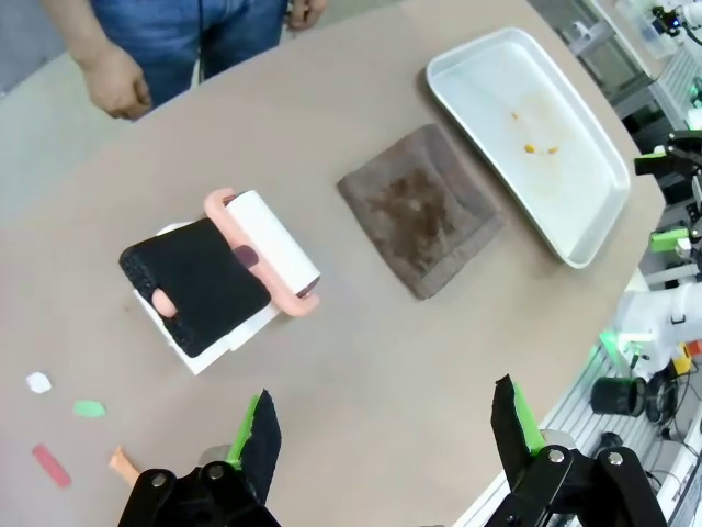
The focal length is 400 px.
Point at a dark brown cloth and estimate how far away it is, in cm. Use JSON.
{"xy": [415, 202], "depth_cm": 45.0}
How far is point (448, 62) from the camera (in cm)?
50.3
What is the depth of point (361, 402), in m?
0.40
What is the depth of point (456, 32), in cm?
54.8
